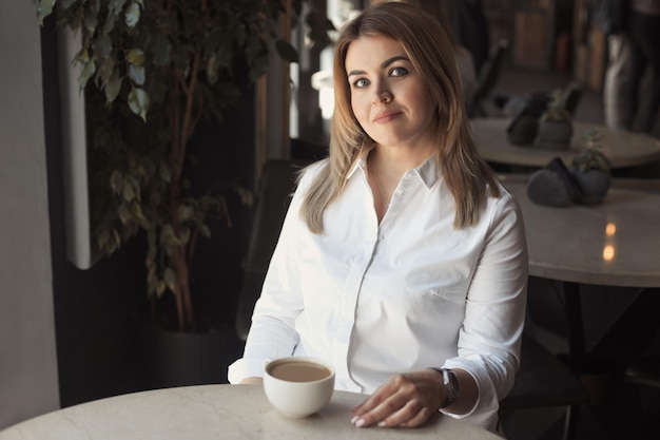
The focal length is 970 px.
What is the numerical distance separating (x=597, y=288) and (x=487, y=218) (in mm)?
1626

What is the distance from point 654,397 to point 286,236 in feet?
5.93

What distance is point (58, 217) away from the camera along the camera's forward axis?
105 inches

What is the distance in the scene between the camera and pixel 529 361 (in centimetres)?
238

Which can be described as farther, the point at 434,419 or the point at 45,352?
the point at 45,352

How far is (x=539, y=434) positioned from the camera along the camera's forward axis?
3090 millimetres

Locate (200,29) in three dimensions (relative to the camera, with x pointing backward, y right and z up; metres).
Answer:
(-2.75, -0.37, 0.54)

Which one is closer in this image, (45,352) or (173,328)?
(45,352)

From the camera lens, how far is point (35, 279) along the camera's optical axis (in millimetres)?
2578

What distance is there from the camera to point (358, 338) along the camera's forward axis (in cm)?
173

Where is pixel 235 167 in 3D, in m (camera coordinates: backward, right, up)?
(-3.50, -0.34, 0.19)

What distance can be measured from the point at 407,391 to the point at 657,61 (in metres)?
5.59

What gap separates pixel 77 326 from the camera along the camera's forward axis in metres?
2.91

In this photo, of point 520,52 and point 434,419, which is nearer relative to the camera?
point 434,419

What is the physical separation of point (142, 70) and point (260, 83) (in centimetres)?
97

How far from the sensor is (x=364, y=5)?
20.1 ft

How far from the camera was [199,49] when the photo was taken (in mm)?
2793

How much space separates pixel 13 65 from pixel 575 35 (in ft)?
35.6

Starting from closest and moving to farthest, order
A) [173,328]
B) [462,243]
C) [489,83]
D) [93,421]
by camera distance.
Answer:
1. [93,421]
2. [462,243]
3. [173,328]
4. [489,83]

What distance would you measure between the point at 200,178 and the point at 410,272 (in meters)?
1.92

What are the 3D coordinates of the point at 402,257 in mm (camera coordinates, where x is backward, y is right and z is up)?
(-1746, 131, -69)

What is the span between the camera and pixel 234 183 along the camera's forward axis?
10.7 ft

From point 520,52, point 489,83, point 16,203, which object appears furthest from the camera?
point 520,52
